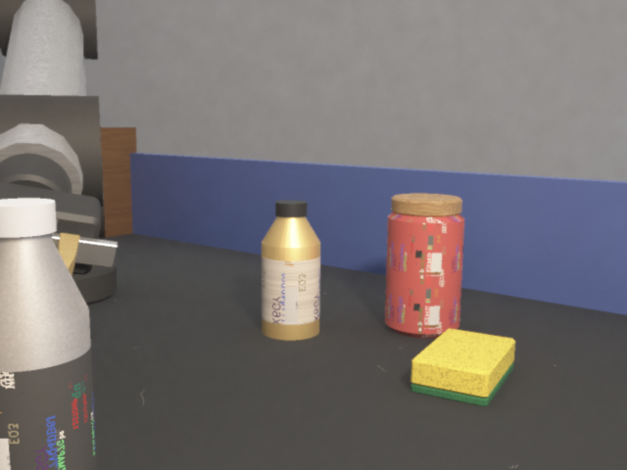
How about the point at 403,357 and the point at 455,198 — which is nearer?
the point at 403,357

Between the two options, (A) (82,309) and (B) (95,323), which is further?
(B) (95,323)

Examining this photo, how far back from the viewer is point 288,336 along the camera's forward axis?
0.641 meters

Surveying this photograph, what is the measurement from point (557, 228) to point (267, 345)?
1.185 feet

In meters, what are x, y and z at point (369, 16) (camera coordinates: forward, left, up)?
(3.397, -0.279, 1.083)

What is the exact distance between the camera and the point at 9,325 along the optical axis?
28.3cm

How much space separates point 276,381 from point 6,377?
0.919 feet

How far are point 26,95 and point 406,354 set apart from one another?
38.5 centimetres

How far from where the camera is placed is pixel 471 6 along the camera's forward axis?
3.235m

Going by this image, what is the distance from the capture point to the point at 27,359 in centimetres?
28.6

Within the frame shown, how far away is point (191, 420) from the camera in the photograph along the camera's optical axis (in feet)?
1.542

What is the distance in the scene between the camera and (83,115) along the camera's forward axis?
54.7 centimetres

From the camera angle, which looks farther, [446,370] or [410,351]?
[410,351]

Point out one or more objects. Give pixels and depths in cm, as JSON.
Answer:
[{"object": "sponge", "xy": [463, 366], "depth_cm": 50.3}, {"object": "bottle", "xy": [290, 275], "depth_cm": 63.1}]

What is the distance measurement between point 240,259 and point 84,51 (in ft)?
1.185

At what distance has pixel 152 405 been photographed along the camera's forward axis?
493mm

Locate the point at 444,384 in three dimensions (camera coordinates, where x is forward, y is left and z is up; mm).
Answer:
(509, -97, -111)

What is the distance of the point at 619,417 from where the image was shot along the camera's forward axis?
0.482m
